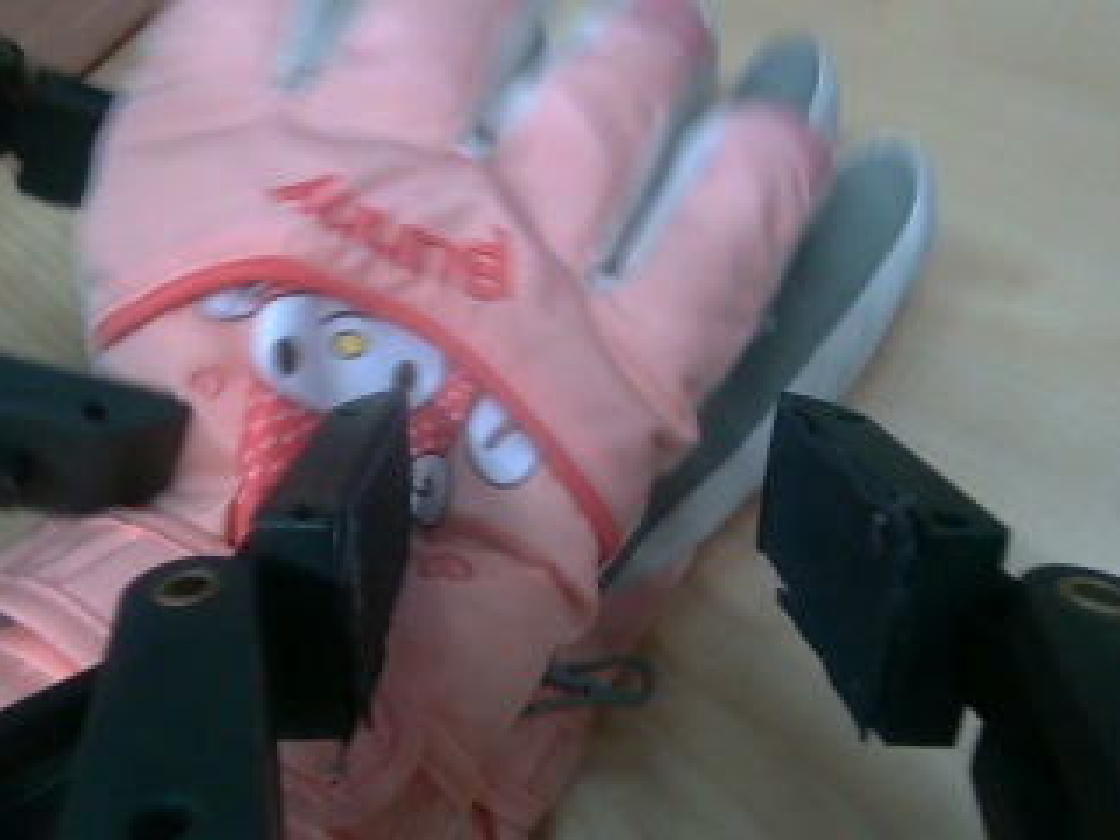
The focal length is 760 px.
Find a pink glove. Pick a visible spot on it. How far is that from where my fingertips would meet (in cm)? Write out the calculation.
Where the fingertips would meet: pixel (573, 463), depth ≈ 11.2 cm
Pink glove: pixel (393, 215), depth ≈ 10.4 cm
Forward = object depth - fingertip depth = 10.4 - 11.2 = -0.8 cm
Right of the fingertips ≈ -2.5 cm
Down from the fingertips ≈ -3.5 cm
Distance = sqrt(forward^2 + right^2 + down^2) = sqrt((-0.8)^2 + (-2.5)^2 + (-3.5)^2) = 4.4 cm
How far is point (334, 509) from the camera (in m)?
0.067
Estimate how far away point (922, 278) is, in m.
0.167
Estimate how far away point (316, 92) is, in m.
0.111
